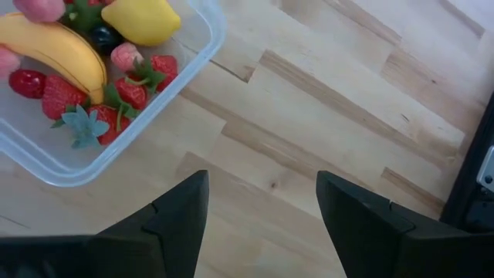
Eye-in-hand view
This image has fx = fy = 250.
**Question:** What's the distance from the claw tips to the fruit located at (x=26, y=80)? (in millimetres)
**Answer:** 213 millimetres.

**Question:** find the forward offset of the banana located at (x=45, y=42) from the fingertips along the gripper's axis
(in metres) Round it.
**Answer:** 0.11 metres.

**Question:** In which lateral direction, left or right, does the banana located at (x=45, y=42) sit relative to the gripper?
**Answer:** Left.

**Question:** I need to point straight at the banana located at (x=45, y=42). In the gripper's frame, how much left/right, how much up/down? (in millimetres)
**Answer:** Left: 164 millimetres and up: 58 millimetres.

